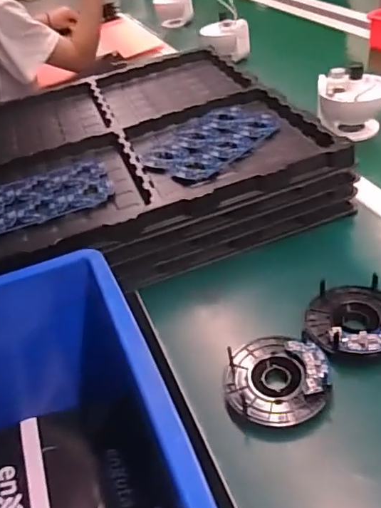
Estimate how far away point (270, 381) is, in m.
0.46
